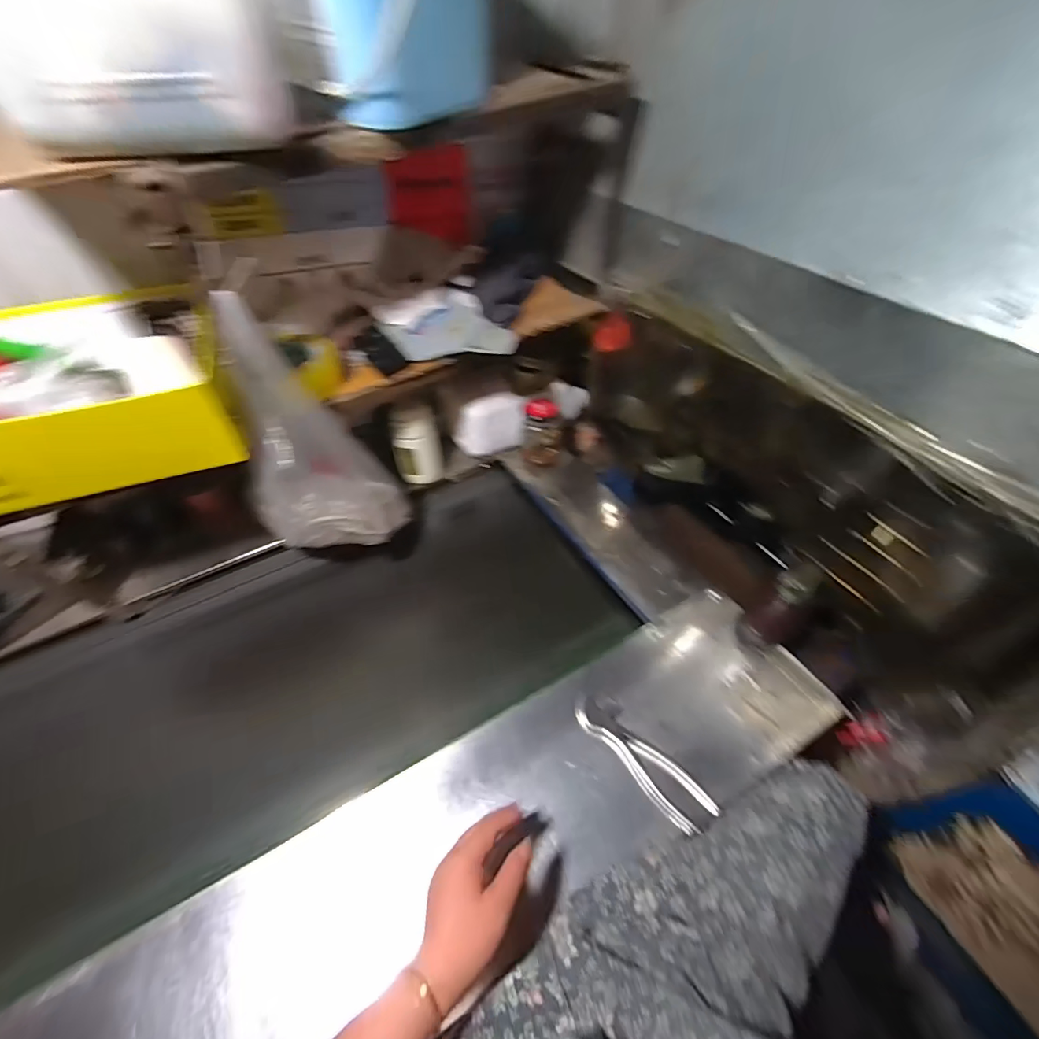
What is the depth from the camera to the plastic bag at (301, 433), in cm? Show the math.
Edge pixels: (209, 296), (405, 527)
True size across the line of sight ≈ 42.6 cm
Apparent size = √((405 − 209)² + (527 − 296)²) = 303 px
Focal length ≈ 470 px
Depth = focal length × true size / apparent size = 470 × 42.6 / 303 = 66.1 cm
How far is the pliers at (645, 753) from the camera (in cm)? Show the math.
Edge pixels: (580, 700), (699, 829)
True size across the line of sight ≈ 21.5 cm
Apparent size = √((699 − 580)² + (829 − 700)²) = 176 px
Depth = focal length × true size / apparent size = 470 × 21.5 / 176 = 57.4 cm
